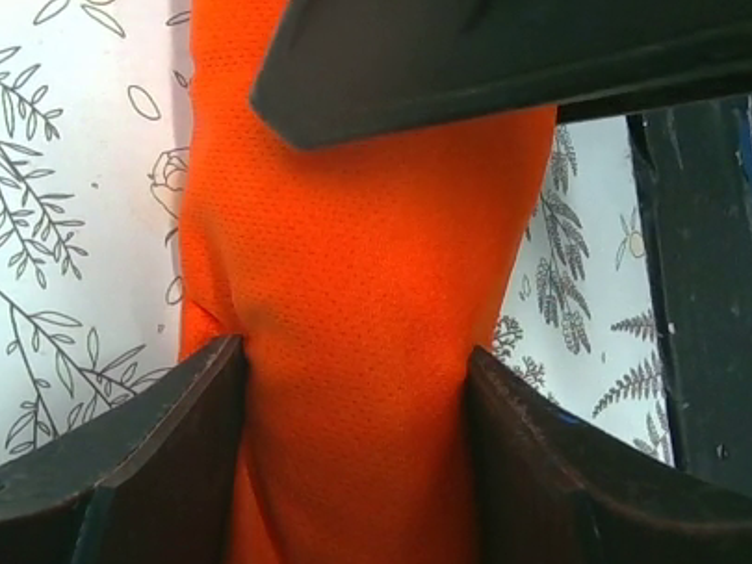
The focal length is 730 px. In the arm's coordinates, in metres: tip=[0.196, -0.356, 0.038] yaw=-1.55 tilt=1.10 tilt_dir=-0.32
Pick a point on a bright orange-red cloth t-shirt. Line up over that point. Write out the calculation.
Bright orange-red cloth t-shirt: pixel (357, 262)
Going straight down, the gripper lands at: (346, 358)
Error right in the picture: about -0.017 m
Error up in the picture: about 0.016 m
Picture right, in the arm's axes = (cos(yaw), sin(yaw)) = (cos(-1.55), sin(-1.55)) = (0.021, -1.000)
Picture up, in the arm's axes = (-sin(yaw), cos(yaw)) = (1.000, 0.021)
Move = error right * picture right + error up * picture up = -0.017 * (0.021, -1.000) + 0.016 * (1.000, 0.021) = (0.016, 0.017) m
New position = tip + move = (0.196, -0.356) + (0.016, 0.017) = (0.212, -0.339) m
Distance to move = sqrt(0.016^2 + 0.017^2) = 0.023 m
Lined up already (within 0.02 m)? 0.023 >= 0.02, so no
